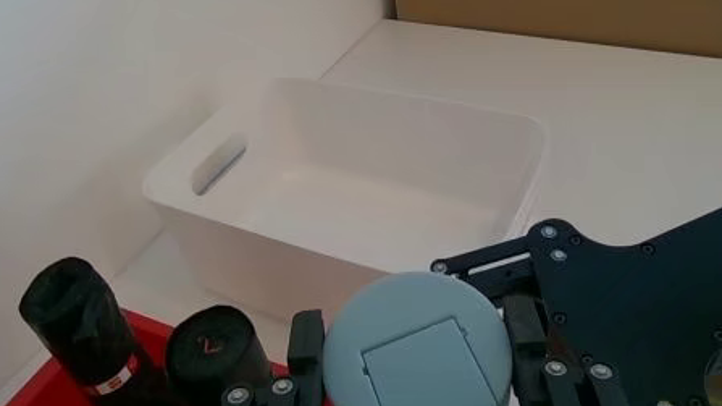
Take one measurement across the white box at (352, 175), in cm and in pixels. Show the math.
True span ≈ 28.9 cm
Edge pixels: (183, 250), (499, 111)
Span in pixels = √((499 − 183)² + (250 − 111)²) = 345 px
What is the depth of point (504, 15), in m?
0.886
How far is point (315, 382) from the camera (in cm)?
16.2
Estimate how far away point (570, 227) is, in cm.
23.0
